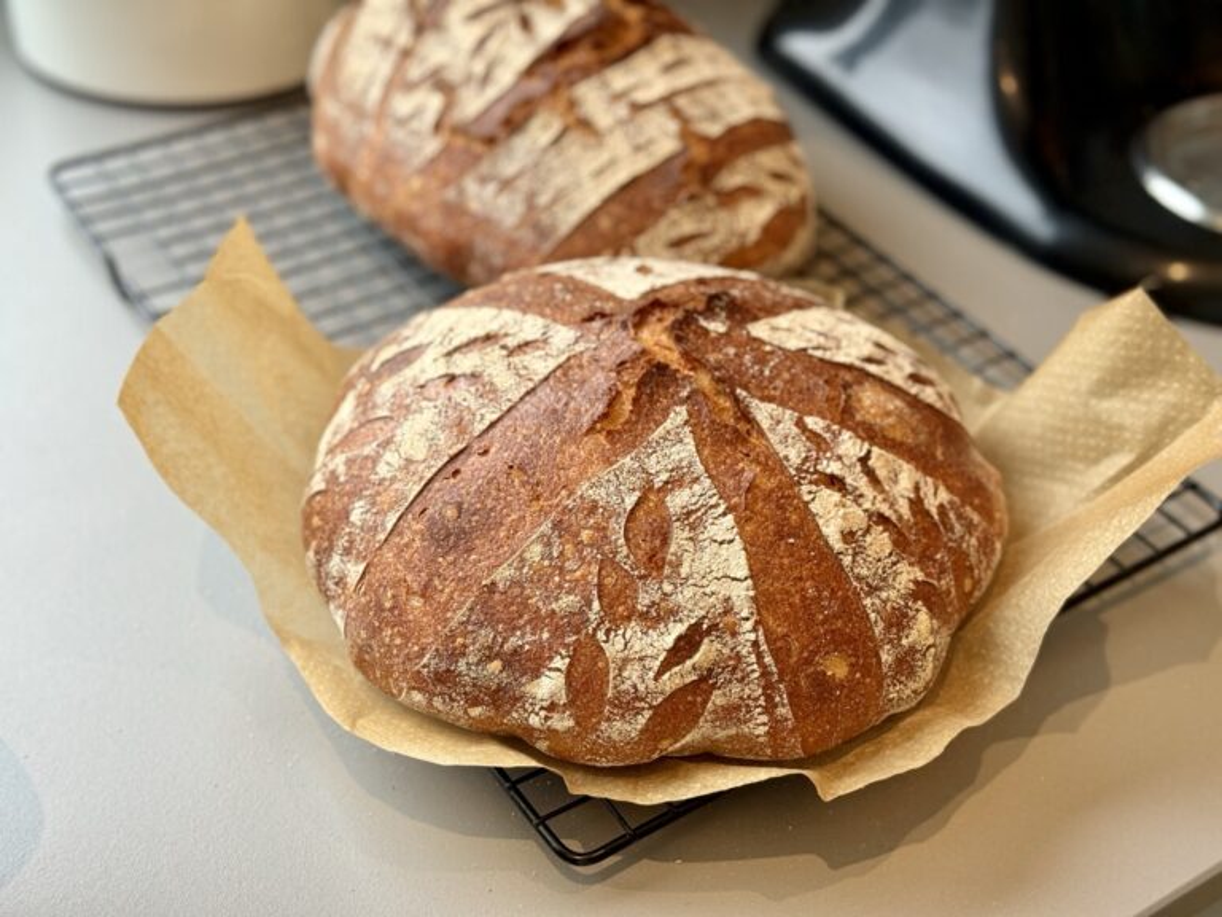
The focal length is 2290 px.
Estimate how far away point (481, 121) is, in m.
0.951
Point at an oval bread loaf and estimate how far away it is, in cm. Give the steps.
Position in the image: (651, 516)
Endpoints: (307, 497), (1004, 530)
Size in the image = sqrt((1004 - 307)^2 + (530 - 497)^2) = 698 px
Real size: about 22.5 cm
Depth = focal length * real size / size in the image = 2290 * 22.5 / 698 = 73.8 cm
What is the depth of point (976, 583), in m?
0.767
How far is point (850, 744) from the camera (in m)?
0.745
